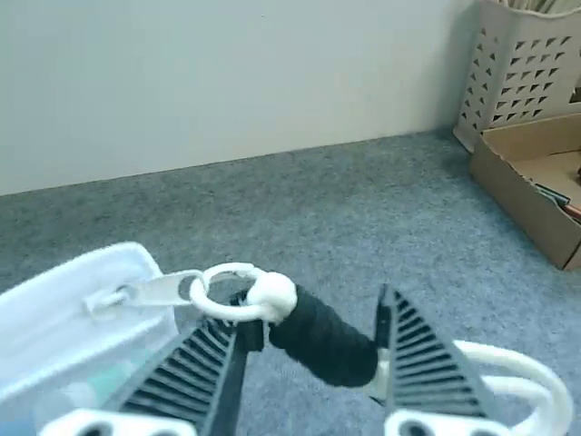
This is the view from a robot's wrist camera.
[request] Checking: how far is the spot at pixel (326, 58) from my camera right now? Round it. Don't use digits.
[reply] forty-seven centimetres
[request] I need the actual distance from the spot at pixel (326, 58) to the spot at pixel (392, 24), not the on-screen one. Round it. Don't use digits.
[reply] eight centimetres
[request] What is the distance between the camera and the spot at pixel (544, 307)? Round it. Don't use digits.
[reply] thirty-four centimetres
[request] Which one is more distant from the lens: the spot at pixel (392, 24) or the spot at pixel (464, 267)?
[reply] the spot at pixel (392, 24)
[request] Say how far the spot at pixel (187, 29) is from the spot at pixel (138, 151). Round it. Don't use digits.
[reply] fifteen centimetres
